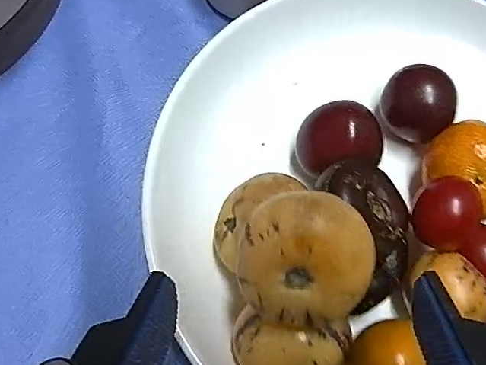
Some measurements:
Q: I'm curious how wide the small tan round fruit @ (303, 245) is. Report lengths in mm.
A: Roughly 43 millimetres.
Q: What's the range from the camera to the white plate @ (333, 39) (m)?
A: Roughly 0.255 metres.
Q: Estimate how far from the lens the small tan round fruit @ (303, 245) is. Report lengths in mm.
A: Roughly 134 millimetres.
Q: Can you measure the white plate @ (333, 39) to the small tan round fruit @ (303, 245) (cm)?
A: Roughly 15.3 centimetres.
